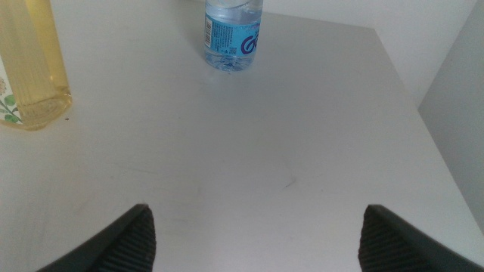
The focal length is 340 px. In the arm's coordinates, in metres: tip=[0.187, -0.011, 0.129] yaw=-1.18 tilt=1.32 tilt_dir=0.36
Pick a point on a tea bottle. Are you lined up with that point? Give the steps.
Tea bottle: pixel (27, 68)
Going straight down, the gripper lands: below the image
Error right in the image ≈ -0.179 m
Error up in the image ≈ 0.183 m
Image right, in the arm's axes = (cos(yaw), sin(yaw)) = (cos(-1.18), sin(-1.18)) = (0.381, -0.925)
Image up, in the arm's axes = (-sin(yaw), cos(yaw)) = (0.925, 0.381)
Move = error right × image right + error up × image up = -0.179 × (0.381, -0.925) + 0.183 × (0.925, 0.381) = (0.101, 0.235) m
Target = tip + move = (0.187, -0.011) + (0.101, 0.235) = (0.288, 0.224) m
Distance to move = √(0.101² + 0.235²) = 0.256 m
Lined up (within 0.02 m)? 0.256 ≥ 0.02, so no
